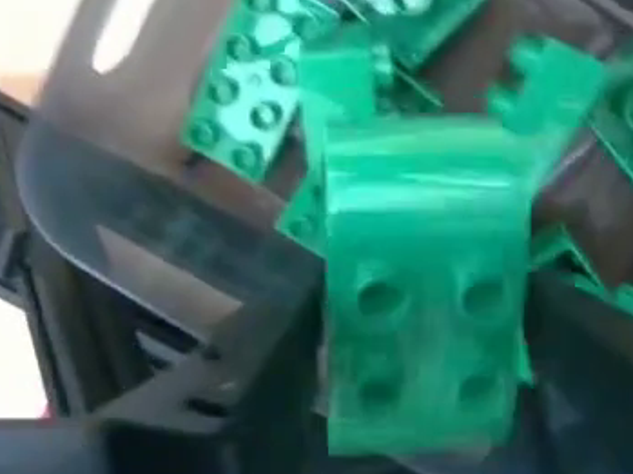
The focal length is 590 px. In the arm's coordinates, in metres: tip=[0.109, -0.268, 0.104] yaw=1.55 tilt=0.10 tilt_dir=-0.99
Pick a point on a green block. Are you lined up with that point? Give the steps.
Green block: at (425, 302)
Spot straight below the gripper: (416, 300)
Gap right in the picture ≈ 0.001 m
Gap up in the picture ≈ 0.008 m
Picture right, in the arm's axes = (cos(yaw), sin(yaw)) = (cos(1.55), sin(1.55)) = (0.021, 1.000)
Picture up, in the arm's axes = (-sin(yaw), cos(yaw)) = (-1.000, 0.021)
Move = gap right × picture right + gap up × picture up = 0.001 × (0.021, 1.000) + 0.008 × (-1.000, 0.021) = (-0.008, 0.001) m
Target = tip + move = (0.109, -0.268) + (-0.008, 0.001) = (0.101, -0.267) m
Length of the move = √((-0.008)² + 0.001²) = 0.008 m
Lined up (within 0.02 m)? 0.008 < 0.02, so yes
